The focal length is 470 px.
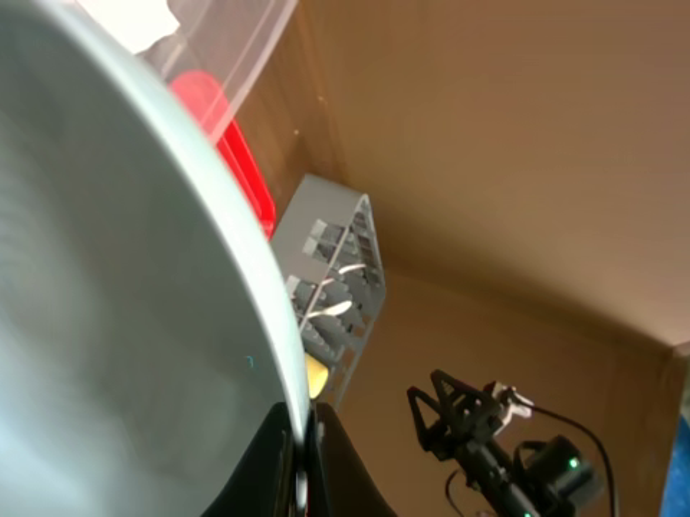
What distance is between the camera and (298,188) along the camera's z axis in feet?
2.330

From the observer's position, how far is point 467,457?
1.922 ft

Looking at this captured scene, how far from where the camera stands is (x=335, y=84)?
0.671 m

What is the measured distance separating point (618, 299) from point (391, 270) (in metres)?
0.472

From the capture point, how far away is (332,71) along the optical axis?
650 mm

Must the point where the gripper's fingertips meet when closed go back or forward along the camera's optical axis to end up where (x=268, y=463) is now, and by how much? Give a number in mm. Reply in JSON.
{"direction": "back", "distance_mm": 29}

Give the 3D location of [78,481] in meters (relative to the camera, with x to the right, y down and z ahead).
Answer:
(-0.082, 0.068, 0.135)

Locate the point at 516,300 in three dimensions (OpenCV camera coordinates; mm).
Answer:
(357, 89, 1009)

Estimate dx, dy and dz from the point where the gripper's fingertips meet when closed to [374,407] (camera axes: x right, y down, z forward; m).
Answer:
(0.070, 0.288, 0.922)

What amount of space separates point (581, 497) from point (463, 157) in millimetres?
462

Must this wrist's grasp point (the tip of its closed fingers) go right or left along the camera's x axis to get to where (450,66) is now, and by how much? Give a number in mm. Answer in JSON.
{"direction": "right", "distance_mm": 133}

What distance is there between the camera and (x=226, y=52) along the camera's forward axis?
0.348m

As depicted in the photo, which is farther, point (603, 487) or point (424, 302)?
point (424, 302)

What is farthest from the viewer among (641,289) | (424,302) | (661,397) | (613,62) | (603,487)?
(424,302)

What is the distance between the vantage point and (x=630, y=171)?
598mm

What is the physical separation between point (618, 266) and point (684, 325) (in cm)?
19.4

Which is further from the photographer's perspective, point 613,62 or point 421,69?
point 421,69

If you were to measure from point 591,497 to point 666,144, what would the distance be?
1.364 feet

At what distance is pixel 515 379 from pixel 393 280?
1.125 ft

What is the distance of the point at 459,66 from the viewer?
560 mm

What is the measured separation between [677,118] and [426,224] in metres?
0.453

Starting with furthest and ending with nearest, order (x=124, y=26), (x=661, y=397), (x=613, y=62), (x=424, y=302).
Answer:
(x=424, y=302) > (x=661, y=397) > (x=613, y=62) > (x=124, y=26)

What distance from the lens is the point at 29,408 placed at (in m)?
0.134

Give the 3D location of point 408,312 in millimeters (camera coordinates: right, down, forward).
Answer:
(144, 124, 1092)

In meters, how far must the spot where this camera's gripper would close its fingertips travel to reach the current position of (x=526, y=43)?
0.519

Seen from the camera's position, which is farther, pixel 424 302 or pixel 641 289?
pixel 424 302

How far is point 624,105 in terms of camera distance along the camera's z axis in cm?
52.2
